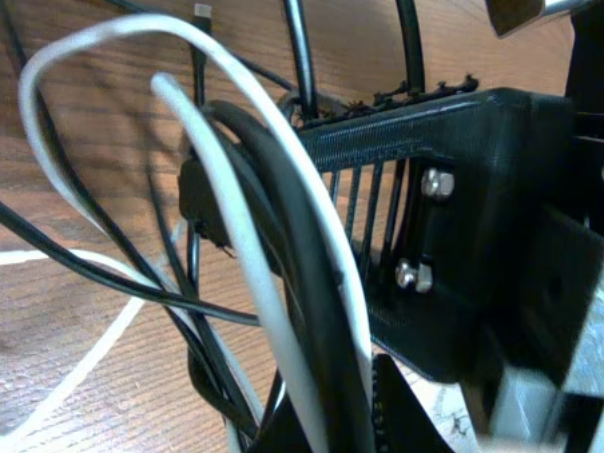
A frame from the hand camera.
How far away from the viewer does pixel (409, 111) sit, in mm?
88 mm

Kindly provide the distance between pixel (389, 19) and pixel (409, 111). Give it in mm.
338 mm

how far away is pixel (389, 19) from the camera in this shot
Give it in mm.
379 mm

